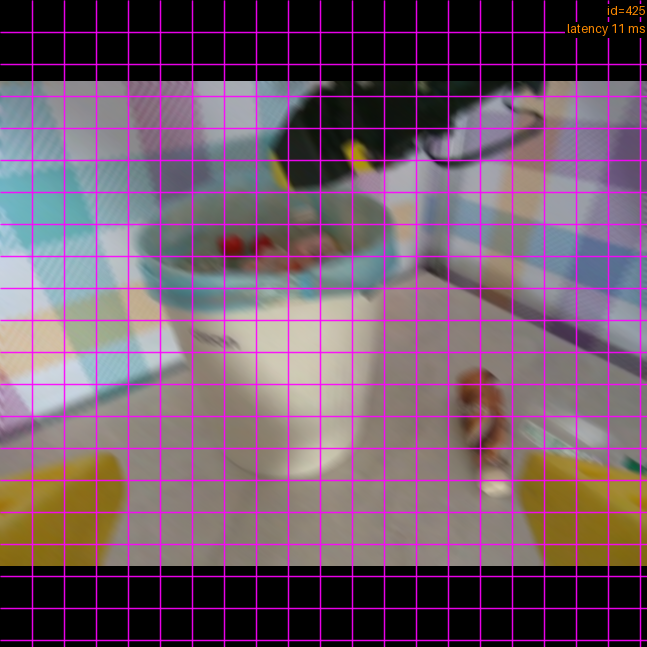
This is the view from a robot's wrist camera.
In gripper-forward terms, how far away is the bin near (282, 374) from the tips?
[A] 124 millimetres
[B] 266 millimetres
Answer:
[B]
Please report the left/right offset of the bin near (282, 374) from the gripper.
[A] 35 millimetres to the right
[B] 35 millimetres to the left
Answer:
[B]
